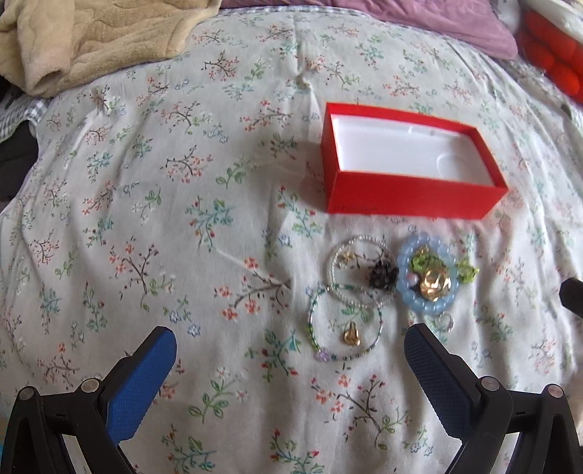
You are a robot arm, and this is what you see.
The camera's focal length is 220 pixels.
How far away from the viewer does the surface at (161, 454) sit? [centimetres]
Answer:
It's 13.8 centimetres away.
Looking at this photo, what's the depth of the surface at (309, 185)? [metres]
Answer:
I'd estimate 0.249 metres.
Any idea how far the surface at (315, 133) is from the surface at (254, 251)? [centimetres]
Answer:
They're about 15.4 centimetres apart.
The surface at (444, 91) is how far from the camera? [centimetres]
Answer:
The surface at (444, 91) sits about 32.5 centimetres away.
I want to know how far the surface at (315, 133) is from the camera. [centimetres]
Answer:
Looks like 27.9 centimetres.
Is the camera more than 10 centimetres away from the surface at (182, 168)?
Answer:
yep
